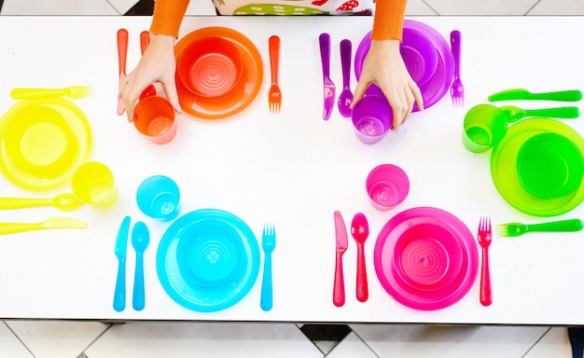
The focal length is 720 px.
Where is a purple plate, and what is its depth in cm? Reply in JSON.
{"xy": [441, 66], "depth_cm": 143.0}
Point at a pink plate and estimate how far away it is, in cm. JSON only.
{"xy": [425, 258], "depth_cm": 136.1}
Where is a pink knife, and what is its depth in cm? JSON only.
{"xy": [339, 260], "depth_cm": 134.9}
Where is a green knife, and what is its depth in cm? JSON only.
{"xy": [536, 96], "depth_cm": 141.0}
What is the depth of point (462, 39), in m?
1.451
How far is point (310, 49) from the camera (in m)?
1.456
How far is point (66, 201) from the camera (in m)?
1.383
